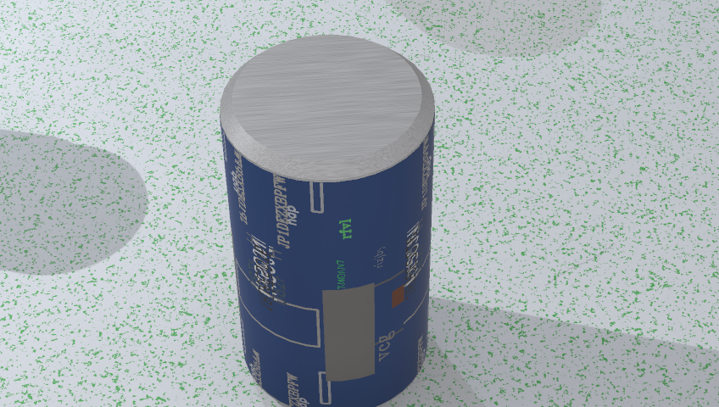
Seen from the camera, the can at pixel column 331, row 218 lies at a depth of 18.2 inches.
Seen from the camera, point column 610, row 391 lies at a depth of 21.3 inches.
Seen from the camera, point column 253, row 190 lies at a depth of 18.3 inches.
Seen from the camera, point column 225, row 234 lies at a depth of 23.5 inches.
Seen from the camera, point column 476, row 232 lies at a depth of 23.5 inches.
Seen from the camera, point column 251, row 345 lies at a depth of 20.8 inches.
